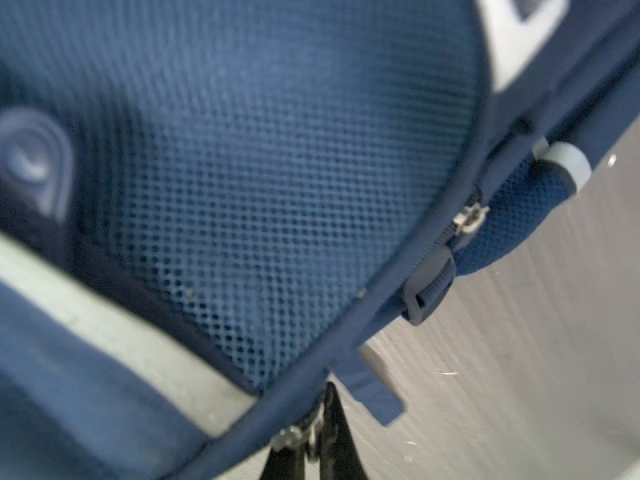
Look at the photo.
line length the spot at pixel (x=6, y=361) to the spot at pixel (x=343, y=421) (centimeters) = 7.4
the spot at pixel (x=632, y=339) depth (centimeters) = 27.1
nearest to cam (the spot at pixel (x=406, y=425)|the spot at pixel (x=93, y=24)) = spot at pixel (x=93, y=24)
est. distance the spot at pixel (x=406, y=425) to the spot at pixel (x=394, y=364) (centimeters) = 6.2
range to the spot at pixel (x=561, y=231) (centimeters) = 22.4
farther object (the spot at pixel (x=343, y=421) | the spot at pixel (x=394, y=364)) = spot at pixel (x=394, y=364)
